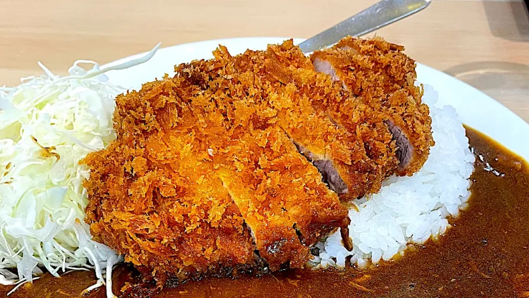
For this image, determine the depth of the metal spoon. (in metres) Leave out the unit.
0.412
Distance of the breaded pork cutlet seen at <253, 155> from the lens, in metres? Leave out the unit.
0.347
So how far away from us is the sliced pork cutlet seen at <289, 111> in this picture, in metres? Leave out the unit.
0.354
What's the depth of the surface at <178, 241> in this frame, in metres? Leave out the unit.
0.346
please estimate depth for the surface at <337, 258>
(in metres) Leave out the unit.
0.365
depth from camera for the surface at <71, 165>
(in metres) Leave out the unit.
0.372
Based on this photo, what's the distance between the breaded pork cutlet seen at <253, 155> and the metal spoon seen at <372, 16>, in metres? Leave out the unit.
0.116
Can you tell how far the surface at <490, 165> is from the camera, in metres? Leave out the unit.
0.399
